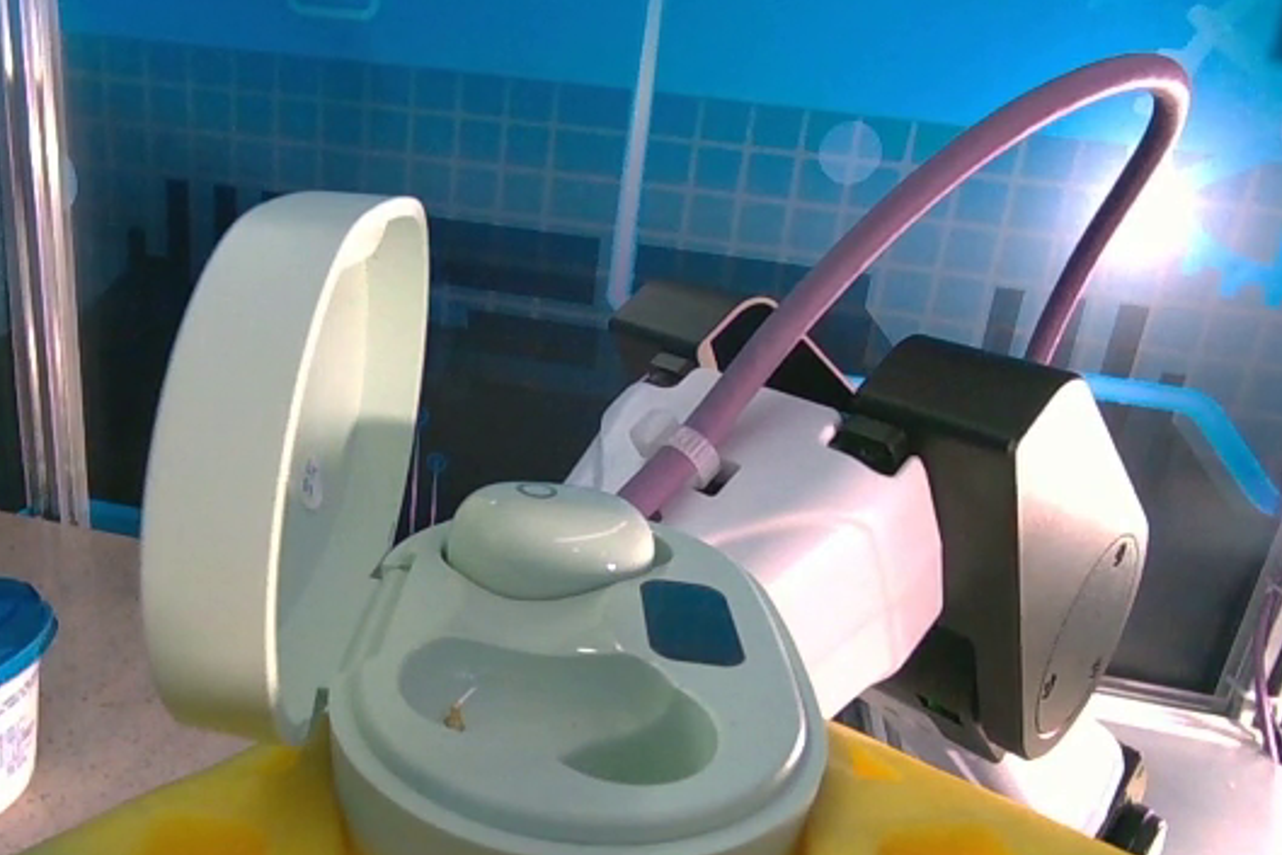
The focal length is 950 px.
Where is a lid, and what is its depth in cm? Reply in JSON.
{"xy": [279, 316], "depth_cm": 6.7}
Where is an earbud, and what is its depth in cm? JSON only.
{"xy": [531, 543], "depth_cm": 9.0}
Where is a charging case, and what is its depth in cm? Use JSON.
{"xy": [580, 732], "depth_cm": 7.7}
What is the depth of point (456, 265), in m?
0.751
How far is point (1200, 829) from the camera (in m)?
0.587
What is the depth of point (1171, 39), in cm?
61.1
